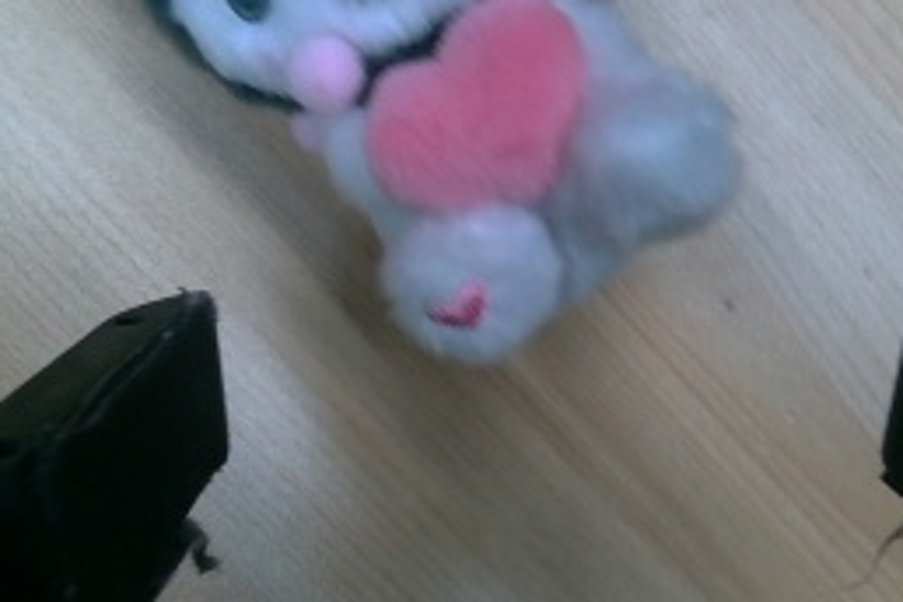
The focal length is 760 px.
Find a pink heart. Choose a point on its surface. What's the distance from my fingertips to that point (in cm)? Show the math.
Where the fingertips would meet: at (548, 344), depth ~ 11.2 cm
Pink heart: at (470, 117), depth ~ 9.5 cm
Forward = object depth - fingertip depth = 9.5 - 11.2 = -1.7 cm
Right of the fingertips ~ -1.1 cm
Down from the fingertips ~ -2.9 cm
Distance = sqrt(forward**2 + right**2 + down**2) = sqrt((-1.7)**2 + (-1.1)**2 + (-2.9)**2) = 3.5 cm
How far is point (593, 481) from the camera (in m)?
0.15
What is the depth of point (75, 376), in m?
0.07
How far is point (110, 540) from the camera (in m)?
0.07
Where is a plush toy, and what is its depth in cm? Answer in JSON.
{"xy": [390, 5], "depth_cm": 10.0}
